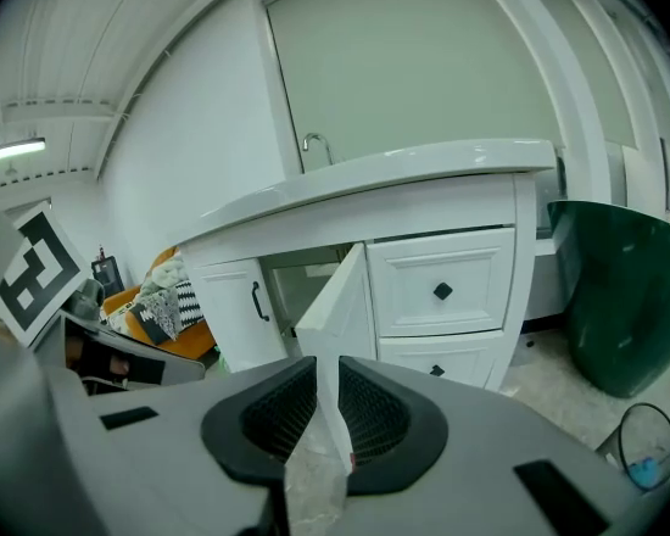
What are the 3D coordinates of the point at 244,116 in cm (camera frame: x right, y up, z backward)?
(-48.9, 84.3, -77.2)

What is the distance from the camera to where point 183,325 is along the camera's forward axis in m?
0.735

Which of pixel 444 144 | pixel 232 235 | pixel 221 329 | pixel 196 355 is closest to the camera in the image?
pixel 444 144

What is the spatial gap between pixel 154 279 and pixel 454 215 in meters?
1.225

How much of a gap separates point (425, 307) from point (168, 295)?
1.080 metres

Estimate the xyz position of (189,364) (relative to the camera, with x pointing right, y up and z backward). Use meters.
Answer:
(-0.130, -0.088, -0.125)

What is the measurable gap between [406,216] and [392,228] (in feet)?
0.109

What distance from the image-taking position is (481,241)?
28.9 centimetres

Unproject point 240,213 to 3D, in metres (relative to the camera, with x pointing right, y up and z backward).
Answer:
(-0.211, 0.123, -0.374)

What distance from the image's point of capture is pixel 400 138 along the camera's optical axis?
0.768 metres

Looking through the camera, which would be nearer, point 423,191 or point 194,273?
point 423,191

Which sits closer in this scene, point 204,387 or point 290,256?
point 204,387

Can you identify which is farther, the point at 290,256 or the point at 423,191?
the point at 290,256

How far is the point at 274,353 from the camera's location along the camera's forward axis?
0.548 meters

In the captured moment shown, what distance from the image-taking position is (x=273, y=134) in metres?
0.771

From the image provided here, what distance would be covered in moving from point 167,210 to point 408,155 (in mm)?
1856

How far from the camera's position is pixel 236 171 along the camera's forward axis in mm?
892

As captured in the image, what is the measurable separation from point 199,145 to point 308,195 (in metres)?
1.251

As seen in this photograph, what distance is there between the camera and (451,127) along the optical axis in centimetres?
67.4

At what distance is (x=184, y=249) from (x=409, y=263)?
2.271 feet

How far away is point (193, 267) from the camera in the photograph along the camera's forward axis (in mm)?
537

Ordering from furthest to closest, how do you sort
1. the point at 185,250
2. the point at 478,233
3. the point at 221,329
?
the point at 221,329, the point at 185,250, the point at 478,233

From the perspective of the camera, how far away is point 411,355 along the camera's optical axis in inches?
15.69
